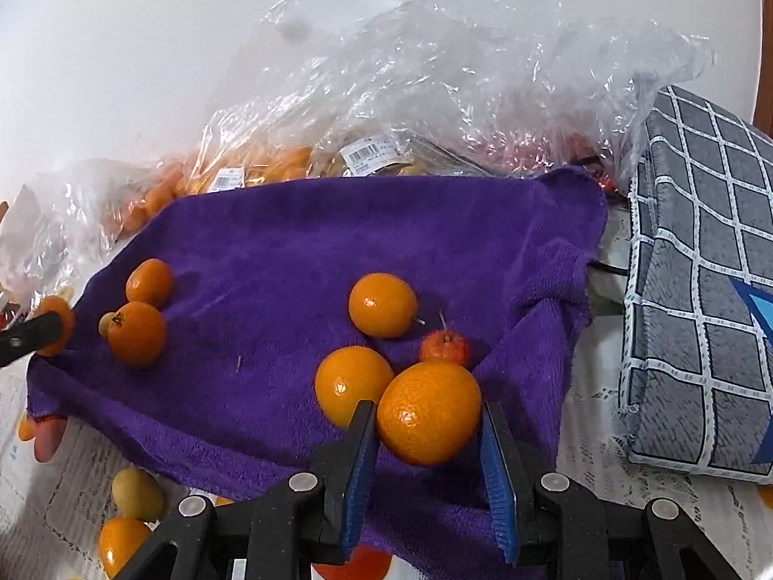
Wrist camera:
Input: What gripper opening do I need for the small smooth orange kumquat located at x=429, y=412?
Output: 3.4 cm.
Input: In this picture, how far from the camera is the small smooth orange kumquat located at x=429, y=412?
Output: 10.1 cm.
